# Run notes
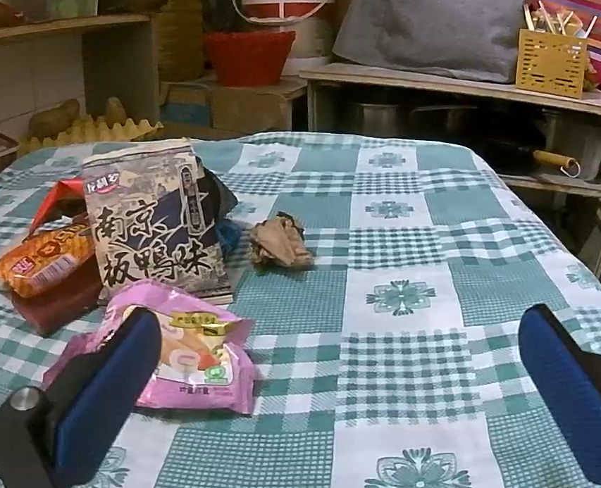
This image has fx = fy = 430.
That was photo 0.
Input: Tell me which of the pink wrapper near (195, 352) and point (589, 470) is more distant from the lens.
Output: pink wrapper near (195, 352)
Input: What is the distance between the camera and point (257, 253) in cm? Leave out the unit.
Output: 32.5
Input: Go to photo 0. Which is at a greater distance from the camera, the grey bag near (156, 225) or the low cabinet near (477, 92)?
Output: low cabinet
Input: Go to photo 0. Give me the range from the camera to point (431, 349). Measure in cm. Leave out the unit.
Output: 25.4
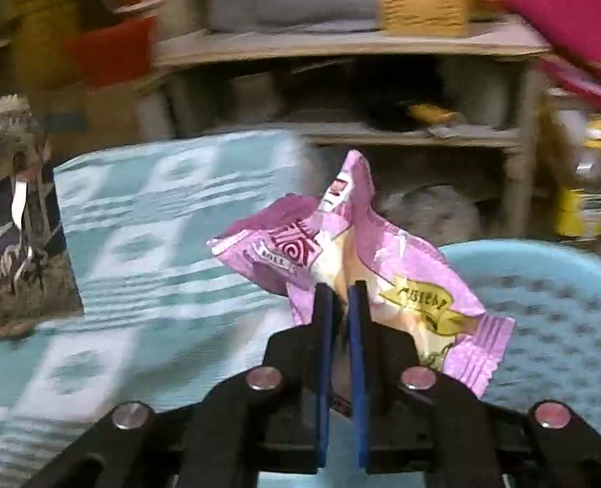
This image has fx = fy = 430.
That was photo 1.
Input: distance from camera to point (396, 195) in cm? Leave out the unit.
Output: 98.5
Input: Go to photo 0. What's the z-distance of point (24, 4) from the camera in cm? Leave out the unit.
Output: 64.7
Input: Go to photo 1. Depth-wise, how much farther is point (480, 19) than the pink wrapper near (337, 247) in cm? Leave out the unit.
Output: 63.5
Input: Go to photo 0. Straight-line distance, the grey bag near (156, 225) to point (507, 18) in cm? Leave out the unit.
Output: 86.4
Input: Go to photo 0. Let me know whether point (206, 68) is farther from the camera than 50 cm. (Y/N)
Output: Y.
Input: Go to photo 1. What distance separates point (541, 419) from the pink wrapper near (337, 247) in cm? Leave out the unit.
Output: 7.6
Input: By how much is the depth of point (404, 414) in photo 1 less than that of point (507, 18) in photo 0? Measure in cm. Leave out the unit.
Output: 69.2
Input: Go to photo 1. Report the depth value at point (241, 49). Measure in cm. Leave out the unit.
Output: 77.5
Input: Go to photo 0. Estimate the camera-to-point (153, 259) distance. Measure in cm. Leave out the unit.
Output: 28.8
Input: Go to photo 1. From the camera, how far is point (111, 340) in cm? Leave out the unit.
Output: 30.4
